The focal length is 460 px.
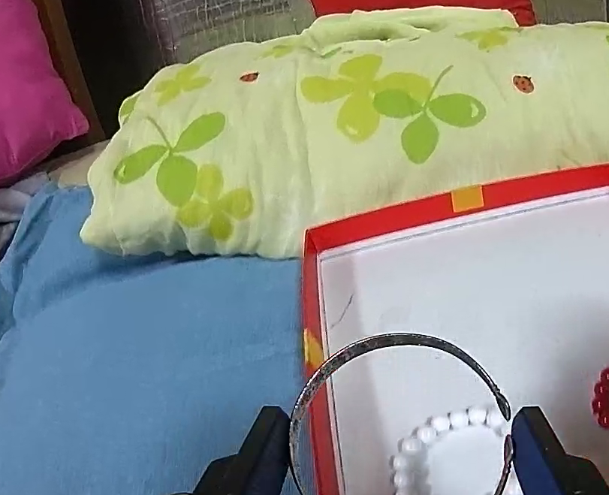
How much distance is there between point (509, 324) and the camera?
0.247m

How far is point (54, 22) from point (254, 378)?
0.793 meters

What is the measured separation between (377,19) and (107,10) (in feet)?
1.956

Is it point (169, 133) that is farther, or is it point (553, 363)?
point (169, 133)

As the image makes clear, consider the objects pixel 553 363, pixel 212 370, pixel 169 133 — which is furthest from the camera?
pixel 169 133

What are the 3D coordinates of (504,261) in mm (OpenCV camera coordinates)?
(136, 8, 294)

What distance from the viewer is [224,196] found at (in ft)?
1.222

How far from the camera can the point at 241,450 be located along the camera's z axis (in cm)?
9.8

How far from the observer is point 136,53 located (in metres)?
0.925

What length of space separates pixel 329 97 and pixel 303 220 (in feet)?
0.362

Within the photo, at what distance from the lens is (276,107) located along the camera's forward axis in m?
0.392

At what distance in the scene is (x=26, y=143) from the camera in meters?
0.605

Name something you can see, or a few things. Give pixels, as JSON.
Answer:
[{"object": "white bracelet", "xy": [443, 478]}, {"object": "bangle", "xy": [407, 448]}]

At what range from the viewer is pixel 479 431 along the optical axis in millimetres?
199

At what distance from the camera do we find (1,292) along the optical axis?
18.25 inches

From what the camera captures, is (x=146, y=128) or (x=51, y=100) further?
(x=51, y=100)

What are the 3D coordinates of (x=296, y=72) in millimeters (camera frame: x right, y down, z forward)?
(-12, -164, 414)

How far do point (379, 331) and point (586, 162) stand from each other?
0.233 m
